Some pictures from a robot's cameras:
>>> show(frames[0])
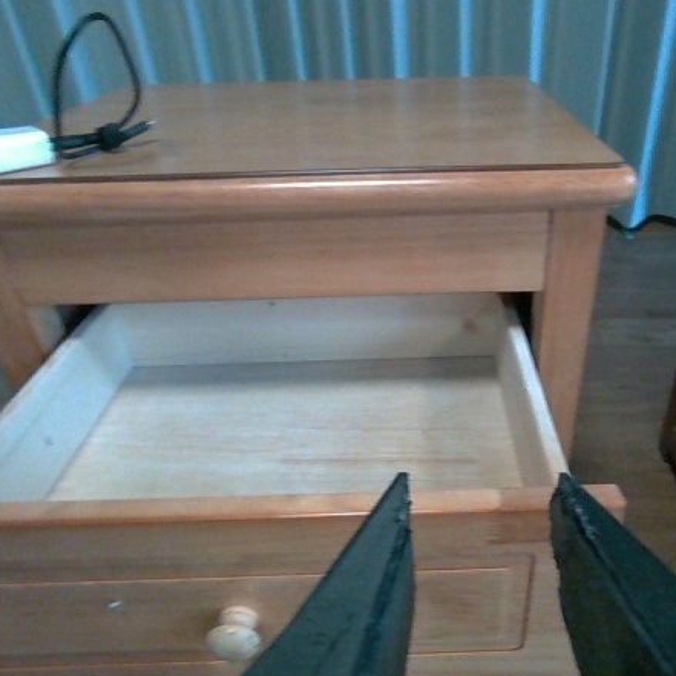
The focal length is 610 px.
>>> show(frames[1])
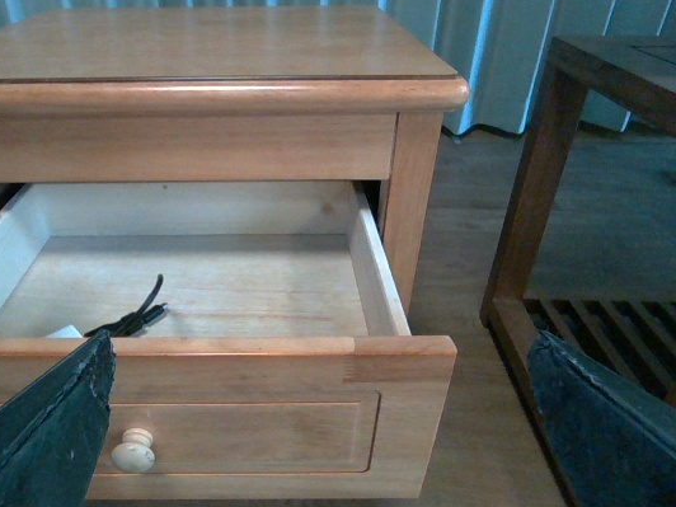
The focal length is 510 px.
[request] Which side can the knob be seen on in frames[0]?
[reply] left
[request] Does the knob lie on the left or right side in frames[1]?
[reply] left
